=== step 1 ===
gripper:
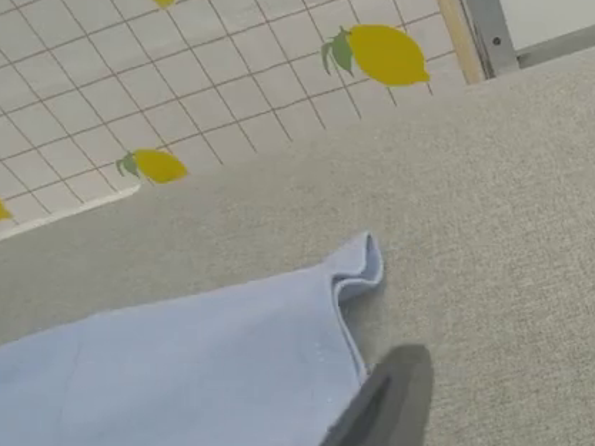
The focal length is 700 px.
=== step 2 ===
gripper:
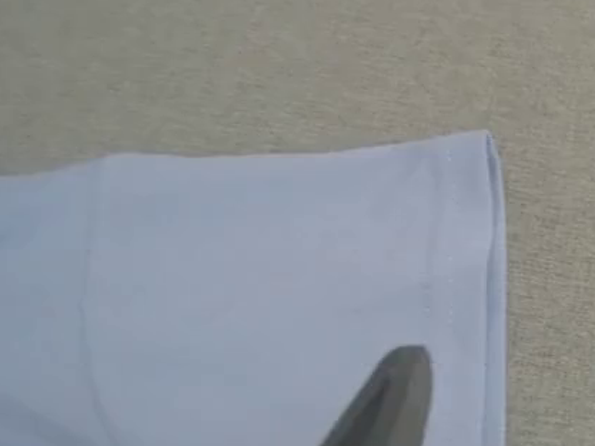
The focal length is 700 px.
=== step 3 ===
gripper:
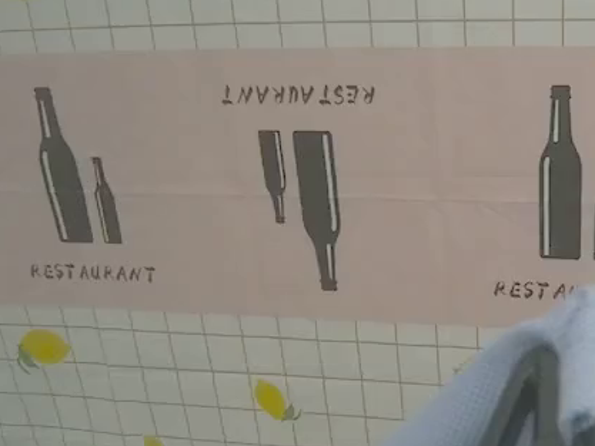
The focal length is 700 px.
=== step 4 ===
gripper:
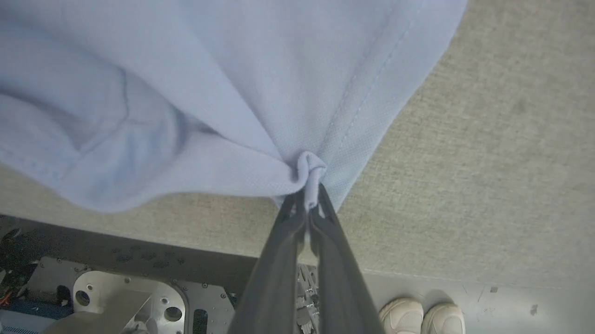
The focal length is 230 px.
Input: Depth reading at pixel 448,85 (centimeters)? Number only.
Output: 9.0
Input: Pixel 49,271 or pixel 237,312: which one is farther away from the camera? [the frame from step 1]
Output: pixel 49,271
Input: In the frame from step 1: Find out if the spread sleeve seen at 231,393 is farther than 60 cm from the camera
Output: No
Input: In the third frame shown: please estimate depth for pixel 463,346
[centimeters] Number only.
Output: 80.5
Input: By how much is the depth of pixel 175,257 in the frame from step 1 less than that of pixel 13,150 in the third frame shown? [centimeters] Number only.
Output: 62.7
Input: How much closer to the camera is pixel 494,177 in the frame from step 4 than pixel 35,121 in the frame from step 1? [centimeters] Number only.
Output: 93.0
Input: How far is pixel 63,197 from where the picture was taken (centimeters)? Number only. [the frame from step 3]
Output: 99.0
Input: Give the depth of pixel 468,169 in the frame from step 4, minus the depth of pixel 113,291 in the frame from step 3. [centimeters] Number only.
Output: -89.4
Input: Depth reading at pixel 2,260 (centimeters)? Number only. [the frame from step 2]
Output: 25.4
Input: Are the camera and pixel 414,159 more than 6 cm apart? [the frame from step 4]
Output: Yes
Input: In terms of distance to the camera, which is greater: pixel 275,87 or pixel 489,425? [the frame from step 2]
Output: pixel 275,87
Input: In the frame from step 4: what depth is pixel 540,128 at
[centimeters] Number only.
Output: 9.5
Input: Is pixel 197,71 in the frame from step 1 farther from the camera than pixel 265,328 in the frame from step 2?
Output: Yes
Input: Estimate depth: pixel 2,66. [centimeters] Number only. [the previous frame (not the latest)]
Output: 97.8
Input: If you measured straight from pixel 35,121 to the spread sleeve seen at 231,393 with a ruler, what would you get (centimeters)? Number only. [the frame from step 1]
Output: 83.8
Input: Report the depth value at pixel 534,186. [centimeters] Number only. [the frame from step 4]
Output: 10.5
